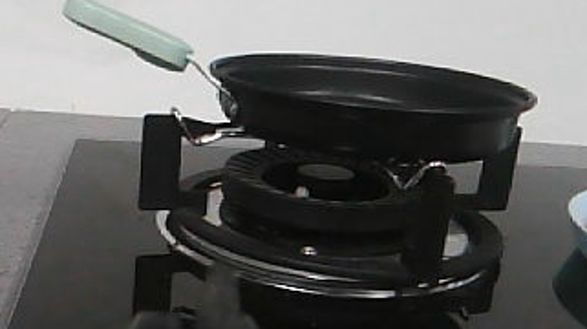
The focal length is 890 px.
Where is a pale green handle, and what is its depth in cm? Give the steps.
Position in the image: (158, 48)
Edge pixels: (65, 0), (190, 63)
Span in the image = √((190 - 65)² + (63 - 0)²) = 140 px
Physical span ≈ 6.5 cm
Depth = focal length × physical span / span in the image = 890 × 6.5 / 140 = 41.3 cm
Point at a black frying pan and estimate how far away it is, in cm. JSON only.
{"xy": [373, 108], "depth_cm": 38.6}
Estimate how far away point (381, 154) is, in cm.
39.7
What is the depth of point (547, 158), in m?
0.716
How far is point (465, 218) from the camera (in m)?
0.499
